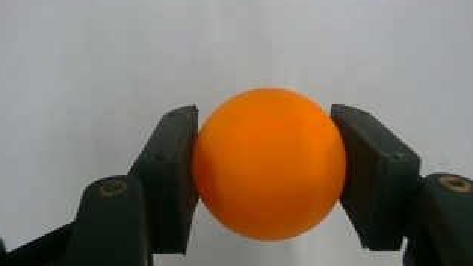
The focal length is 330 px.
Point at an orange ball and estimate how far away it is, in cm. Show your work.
Pixel: (269, 157)
Edges: (215, 110), (322, 217)
Size in the image = √((322 − 215)² + (217 − 110)²) = 151 px
Actual size ≈ 4.2 cm
Depth = focal length × actual size / size in the image = 330 × 4.2 / 151 = 9.2 cm
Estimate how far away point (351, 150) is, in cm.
9.3
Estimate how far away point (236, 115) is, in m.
0.092
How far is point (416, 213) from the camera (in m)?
0.076
